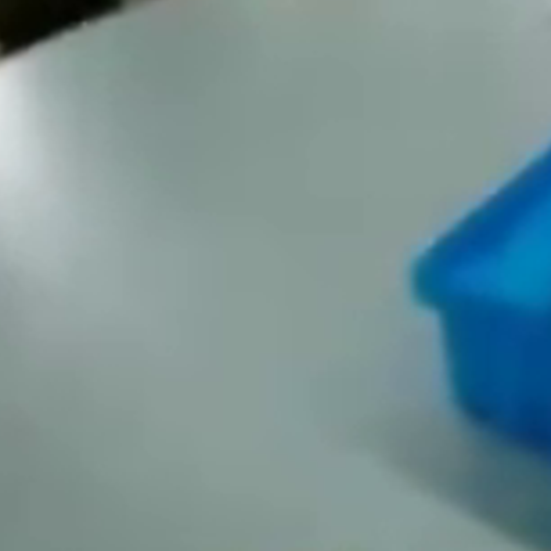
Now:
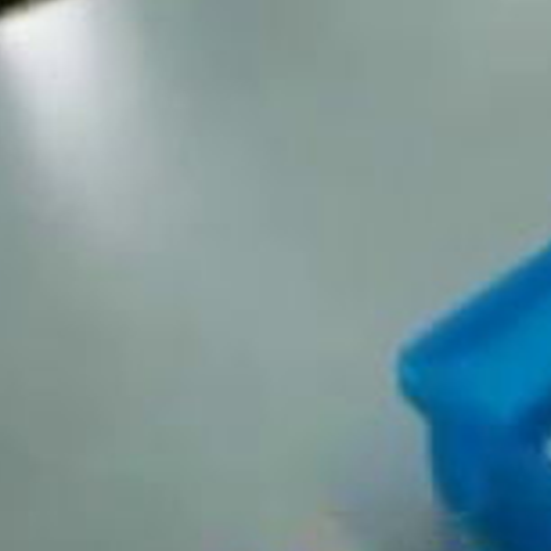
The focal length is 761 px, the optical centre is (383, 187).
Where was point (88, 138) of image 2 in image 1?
[53, 174]
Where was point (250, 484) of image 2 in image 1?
[273, 442]
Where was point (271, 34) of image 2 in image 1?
[216, 64]
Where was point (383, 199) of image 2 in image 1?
[352, 183]
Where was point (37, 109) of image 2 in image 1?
out of view
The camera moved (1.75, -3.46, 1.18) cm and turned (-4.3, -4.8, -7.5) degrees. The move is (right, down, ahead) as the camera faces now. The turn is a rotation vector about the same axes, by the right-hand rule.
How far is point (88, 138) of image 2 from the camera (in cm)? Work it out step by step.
Same point in image 1: (53, 174)
Lens distortion: too large to triangulate
Depth by eye ≈ 42.5 cm
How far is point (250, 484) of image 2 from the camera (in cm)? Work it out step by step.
Same point in image 1: (273, 442)
Lens distortion: too large to triangulate
Depth by eye ≈ 22.3 cm
